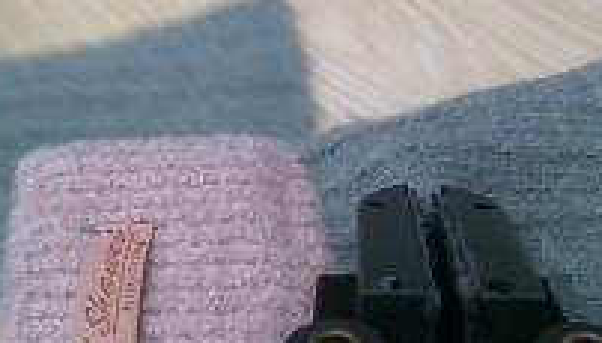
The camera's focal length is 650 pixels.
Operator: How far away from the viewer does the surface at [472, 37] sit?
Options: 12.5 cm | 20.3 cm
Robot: 20.3 cm
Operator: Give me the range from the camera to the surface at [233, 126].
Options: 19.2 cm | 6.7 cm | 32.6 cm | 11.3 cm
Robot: 19.2 cm
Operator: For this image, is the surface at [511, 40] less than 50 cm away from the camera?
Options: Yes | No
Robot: Yes
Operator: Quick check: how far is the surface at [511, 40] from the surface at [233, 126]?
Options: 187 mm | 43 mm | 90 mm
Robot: 90 mm
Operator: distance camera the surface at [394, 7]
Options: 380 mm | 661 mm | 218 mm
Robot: 218 mm
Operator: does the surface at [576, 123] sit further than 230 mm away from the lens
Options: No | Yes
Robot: No
